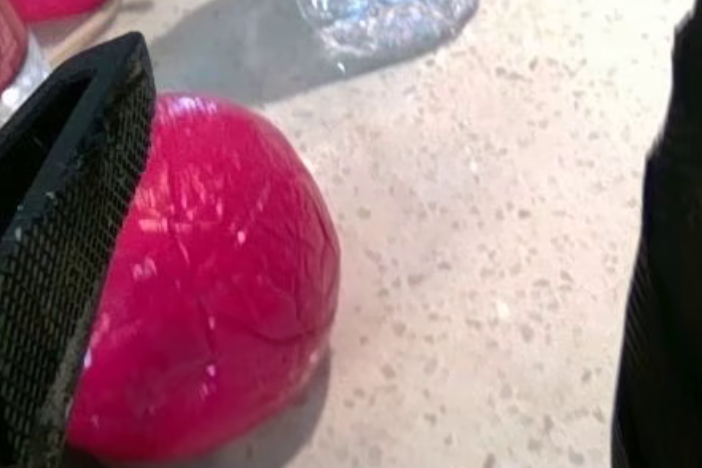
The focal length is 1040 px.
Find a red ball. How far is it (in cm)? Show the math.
Location: (225, 266)
Opposite edges: (174, 457), (269, 123)
Size in pixels = √((269 - 174)² + (457 - 123)²) = 347 px
True size ≈ 7.3 cm
Distance = focal length × true size / size in pixels = 1040 × 7.3 / 347 = 21.9 cm
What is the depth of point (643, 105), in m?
0.303
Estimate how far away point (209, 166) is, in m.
0.212
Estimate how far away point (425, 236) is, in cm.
27.9
